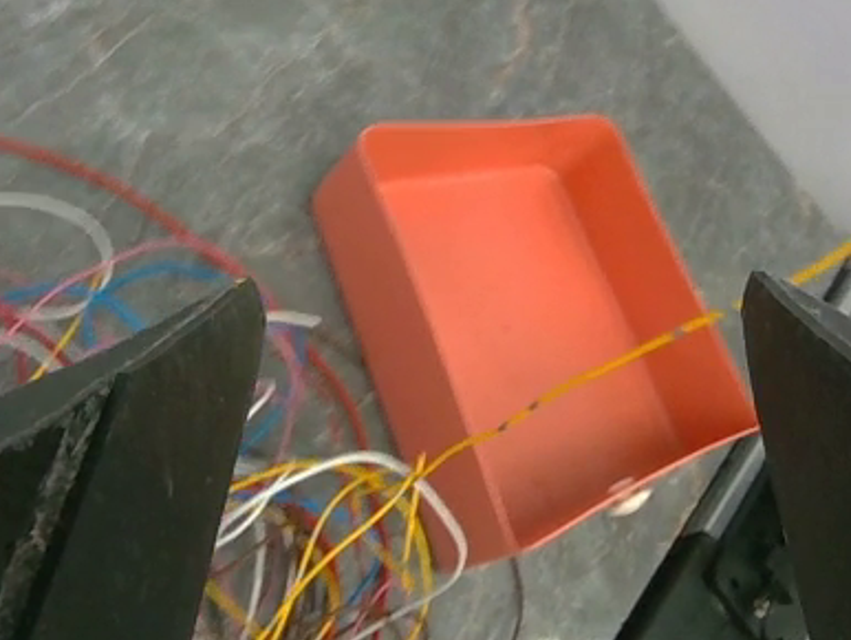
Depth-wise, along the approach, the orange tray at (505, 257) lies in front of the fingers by 20.6 cm.
